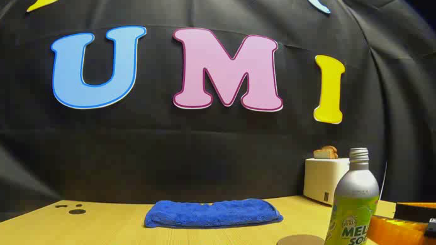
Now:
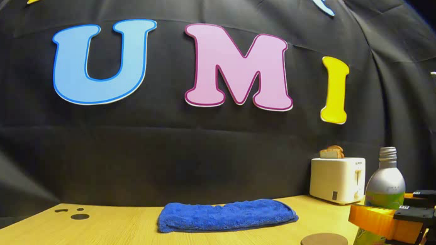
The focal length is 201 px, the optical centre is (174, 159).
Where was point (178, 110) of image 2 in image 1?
[168, 112]
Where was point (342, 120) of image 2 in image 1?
[337, 120]
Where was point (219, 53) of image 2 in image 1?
[206, 56]
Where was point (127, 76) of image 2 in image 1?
[119, 81]
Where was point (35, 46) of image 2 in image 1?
[35, 53]
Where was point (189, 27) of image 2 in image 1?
[177, 32]
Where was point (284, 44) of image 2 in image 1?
[274, 45]
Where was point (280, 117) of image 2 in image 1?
[270, 118]
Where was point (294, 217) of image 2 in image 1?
[278, 217]
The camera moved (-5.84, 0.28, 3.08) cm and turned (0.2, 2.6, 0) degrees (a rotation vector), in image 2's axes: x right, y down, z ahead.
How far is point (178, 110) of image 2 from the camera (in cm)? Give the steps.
In image 1: (168, 112)
Lens distortion: too large to triangulate
Depth by eye ≈ 56.1 cm
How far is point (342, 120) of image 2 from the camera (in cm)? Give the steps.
In image 1: (337, 120)
Lens distortion: too large to triangulate
Depth by eye ≈ 59.8 cm
